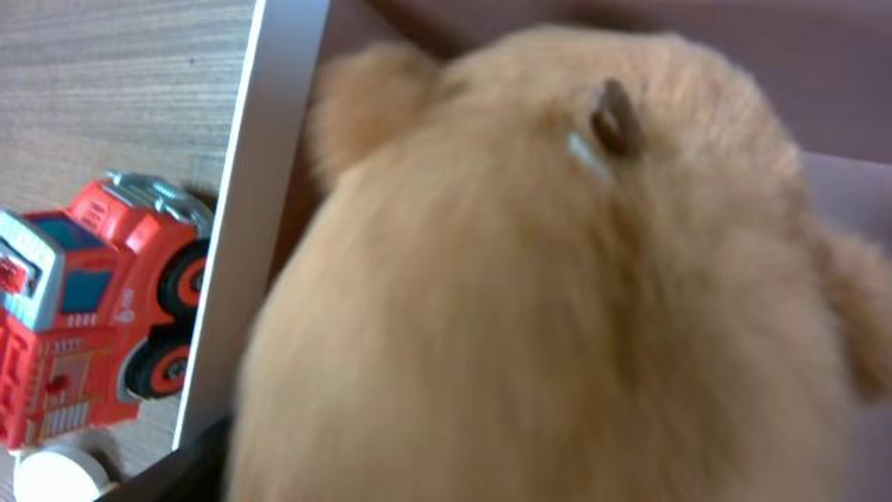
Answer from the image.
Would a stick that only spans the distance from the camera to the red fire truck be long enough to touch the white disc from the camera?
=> no
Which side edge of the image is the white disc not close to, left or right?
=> right
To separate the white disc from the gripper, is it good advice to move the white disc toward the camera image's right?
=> no
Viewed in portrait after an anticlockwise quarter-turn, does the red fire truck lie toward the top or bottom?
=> bottom
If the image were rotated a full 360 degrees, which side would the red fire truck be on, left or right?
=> left
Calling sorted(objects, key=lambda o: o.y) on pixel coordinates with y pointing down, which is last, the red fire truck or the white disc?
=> the white disc
